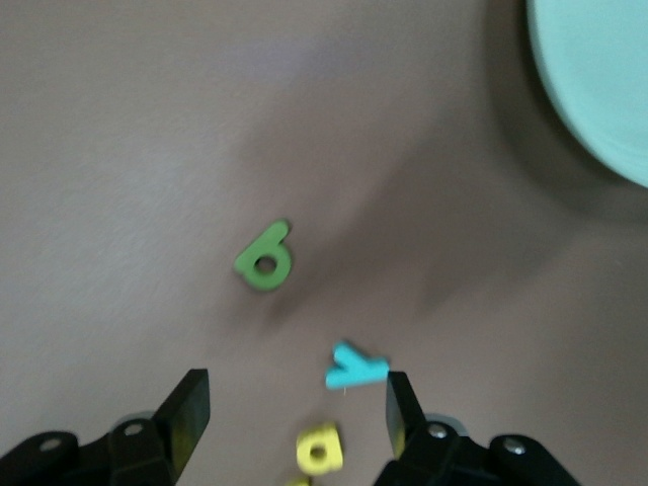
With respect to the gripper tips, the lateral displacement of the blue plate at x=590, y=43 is 14 cm to the right.
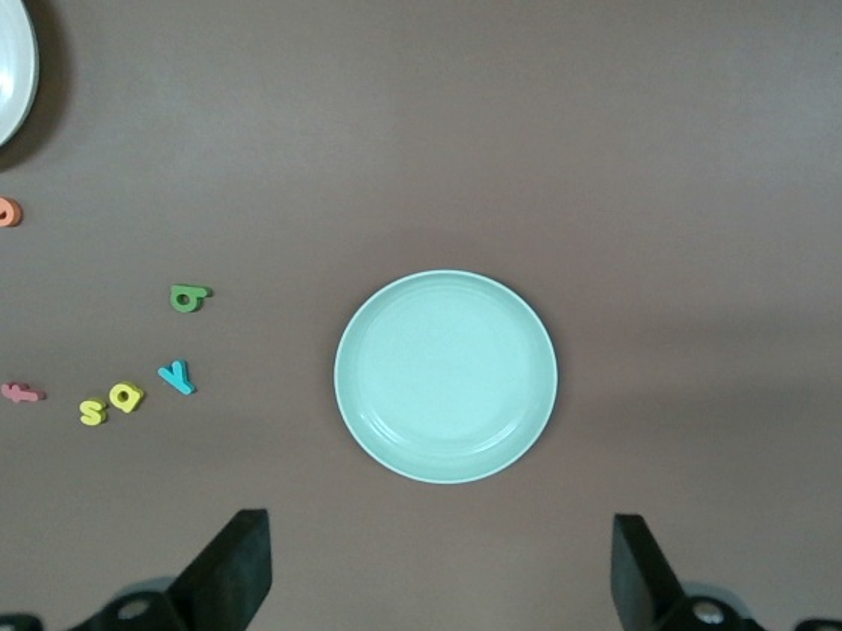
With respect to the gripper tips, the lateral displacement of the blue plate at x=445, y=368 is 2 cm to the left.
